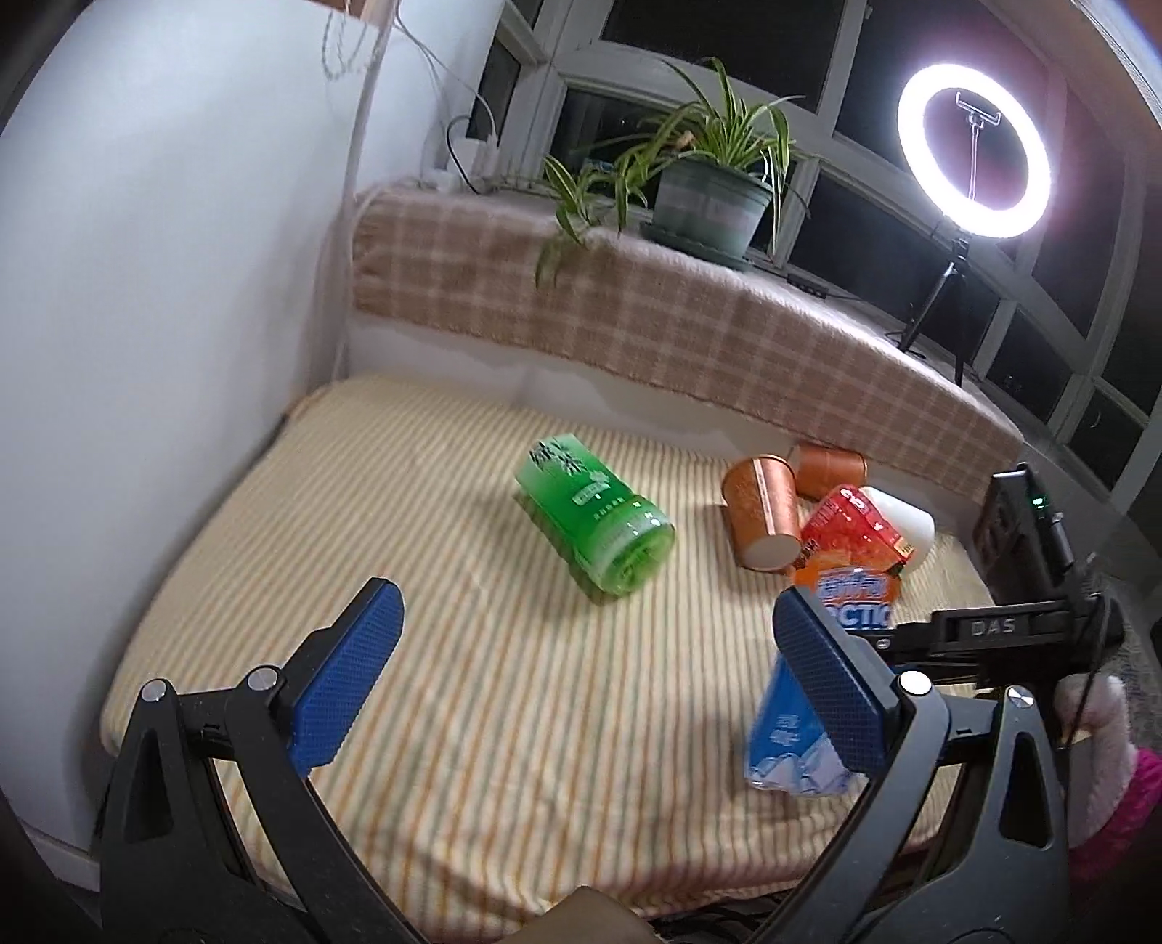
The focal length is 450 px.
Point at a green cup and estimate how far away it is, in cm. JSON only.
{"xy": [596, 523], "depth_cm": 27.9}
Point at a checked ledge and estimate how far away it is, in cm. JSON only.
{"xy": [654, 320], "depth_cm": 41.6}
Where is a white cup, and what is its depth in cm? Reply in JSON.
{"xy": [905, 523], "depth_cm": 36.5}
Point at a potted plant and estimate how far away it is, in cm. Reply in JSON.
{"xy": [709, 204], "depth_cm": 42.8}
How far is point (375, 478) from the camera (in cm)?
32.8
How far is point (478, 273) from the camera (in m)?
0.403
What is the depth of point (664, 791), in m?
0.190
